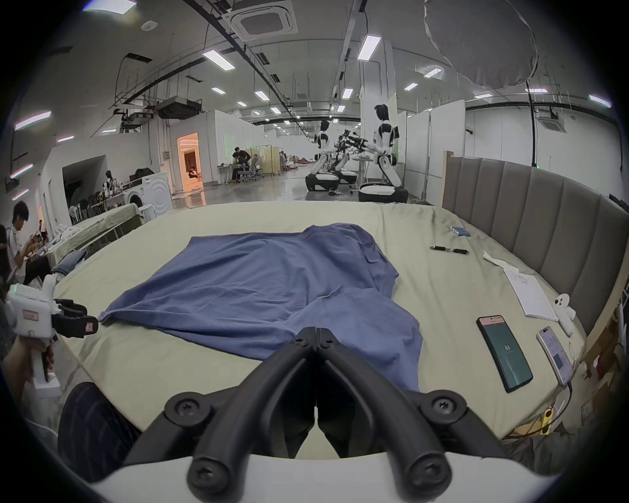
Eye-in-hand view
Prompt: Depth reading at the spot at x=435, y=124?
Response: Depth: 2183 mm.

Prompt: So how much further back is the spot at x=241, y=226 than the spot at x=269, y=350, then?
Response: The gap is 473 mm.

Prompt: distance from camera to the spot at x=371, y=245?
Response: Roughly 482 mm.

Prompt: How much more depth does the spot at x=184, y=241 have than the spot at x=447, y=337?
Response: 356 mm farther.

